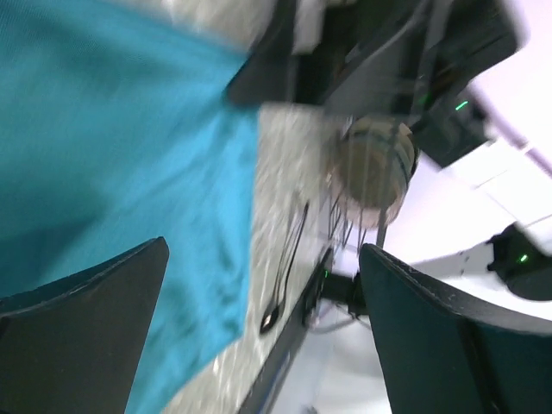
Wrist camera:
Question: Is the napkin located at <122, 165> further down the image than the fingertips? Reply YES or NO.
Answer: NO.

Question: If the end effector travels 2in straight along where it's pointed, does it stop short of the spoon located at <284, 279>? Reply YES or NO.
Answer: YES.

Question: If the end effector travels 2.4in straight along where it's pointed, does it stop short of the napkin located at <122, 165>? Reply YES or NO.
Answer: NO.

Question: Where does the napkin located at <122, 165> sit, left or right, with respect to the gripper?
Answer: left

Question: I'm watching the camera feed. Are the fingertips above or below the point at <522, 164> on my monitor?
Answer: Below.

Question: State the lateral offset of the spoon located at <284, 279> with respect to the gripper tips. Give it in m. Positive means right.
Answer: 0.017

